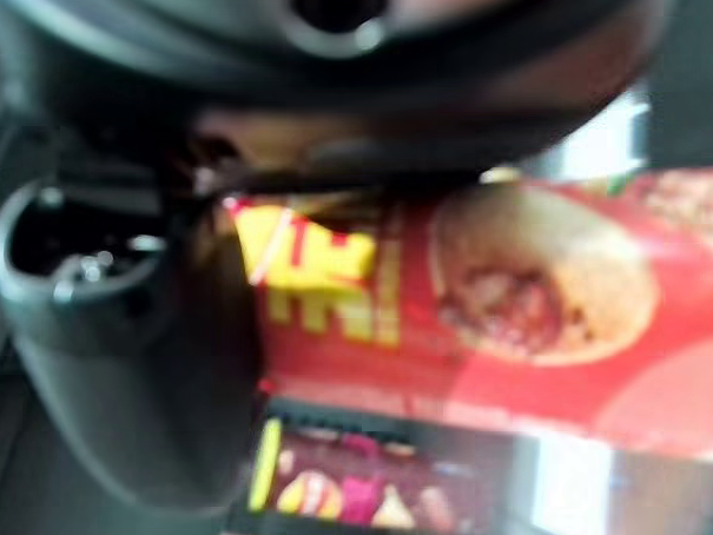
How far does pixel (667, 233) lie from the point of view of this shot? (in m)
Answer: 0.069
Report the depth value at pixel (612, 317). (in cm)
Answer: 6.9
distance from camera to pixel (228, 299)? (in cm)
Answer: 6.8
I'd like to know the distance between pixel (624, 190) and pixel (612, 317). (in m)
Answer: 0.028
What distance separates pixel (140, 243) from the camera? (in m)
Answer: 0.056
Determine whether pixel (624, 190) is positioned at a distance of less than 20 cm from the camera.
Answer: Yes.
